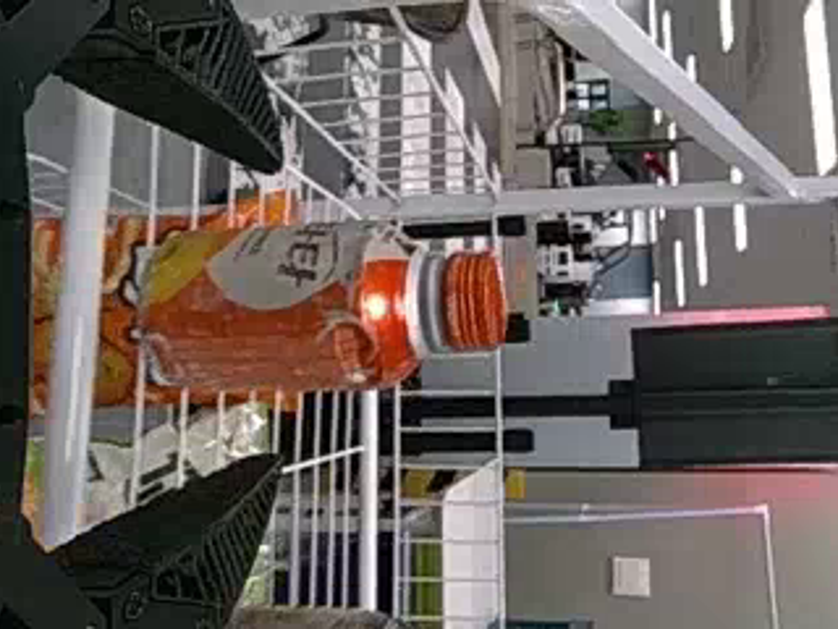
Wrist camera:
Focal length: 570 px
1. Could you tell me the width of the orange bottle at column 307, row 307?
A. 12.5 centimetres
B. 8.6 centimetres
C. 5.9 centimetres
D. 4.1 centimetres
C. 5.9 centimetres
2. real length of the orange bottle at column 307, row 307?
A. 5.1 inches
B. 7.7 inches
A. 5.1 inches
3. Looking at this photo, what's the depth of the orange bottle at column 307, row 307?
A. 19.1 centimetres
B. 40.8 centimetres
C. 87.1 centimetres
A. 19.1 centimetres
